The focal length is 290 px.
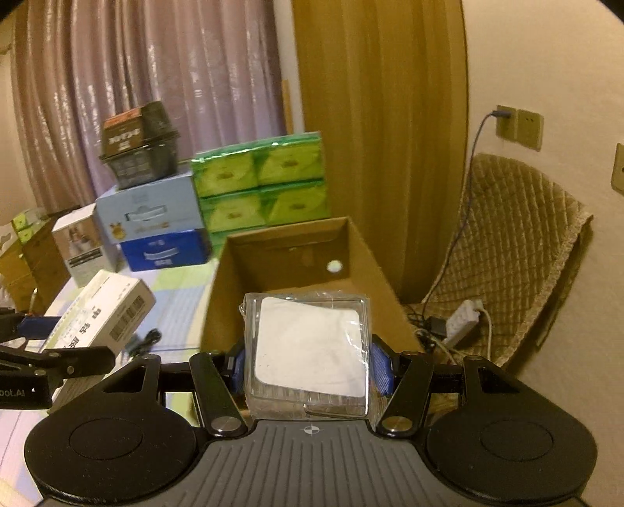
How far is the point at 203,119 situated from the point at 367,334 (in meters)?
1.626

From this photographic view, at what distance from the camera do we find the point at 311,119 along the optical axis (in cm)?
69.8

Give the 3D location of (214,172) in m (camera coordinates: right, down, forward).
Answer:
(-0.193, -0.195, 0.543)

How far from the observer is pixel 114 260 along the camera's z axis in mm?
690

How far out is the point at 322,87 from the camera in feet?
2.137

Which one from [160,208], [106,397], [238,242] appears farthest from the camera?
[160,208]

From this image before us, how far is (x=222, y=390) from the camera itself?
0.236 feet

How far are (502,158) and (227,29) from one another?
142.8cm

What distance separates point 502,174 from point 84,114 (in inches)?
79.52

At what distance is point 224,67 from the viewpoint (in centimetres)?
122.3

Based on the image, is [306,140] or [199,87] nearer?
[306,140]

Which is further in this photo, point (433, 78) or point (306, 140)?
point (433, 78)

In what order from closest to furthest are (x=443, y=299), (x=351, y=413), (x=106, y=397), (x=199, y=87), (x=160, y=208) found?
(x=106, y=397) < (x=351, y=413) < (x=160, y=208) < (x=443, y=299) < (x=199, y=87)

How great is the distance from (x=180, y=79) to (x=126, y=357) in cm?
148.5

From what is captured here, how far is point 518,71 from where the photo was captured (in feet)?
1.474

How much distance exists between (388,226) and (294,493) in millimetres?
922

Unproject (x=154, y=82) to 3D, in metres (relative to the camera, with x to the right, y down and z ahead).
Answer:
(-0.845, -1.013, 1.175)

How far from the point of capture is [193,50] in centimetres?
113.8

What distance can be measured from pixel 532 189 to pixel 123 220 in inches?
37.33

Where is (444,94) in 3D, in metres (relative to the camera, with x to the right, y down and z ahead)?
(0.395, -0.514, 0.680)

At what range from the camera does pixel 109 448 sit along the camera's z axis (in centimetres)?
4.0

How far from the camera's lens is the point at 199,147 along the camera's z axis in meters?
1.461
